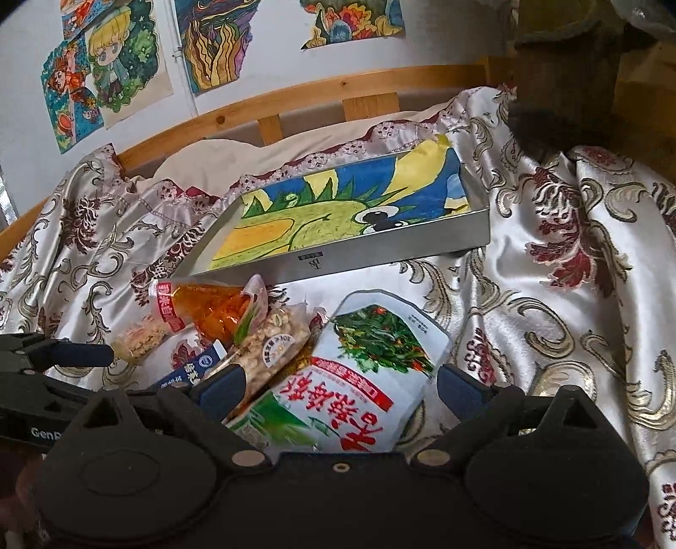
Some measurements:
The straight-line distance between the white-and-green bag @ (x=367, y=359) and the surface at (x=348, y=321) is 4.2 cm.
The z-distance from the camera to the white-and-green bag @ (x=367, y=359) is 18.7 cm.
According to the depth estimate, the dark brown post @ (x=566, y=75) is 20.6 cm from the camera.
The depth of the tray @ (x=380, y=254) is 28.0 cm.
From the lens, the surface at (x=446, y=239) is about 26.6 cm away.
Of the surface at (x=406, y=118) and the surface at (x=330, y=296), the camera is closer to the surface at (x=330, y=296).
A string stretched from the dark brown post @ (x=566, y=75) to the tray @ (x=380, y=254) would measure 28.6 cm.
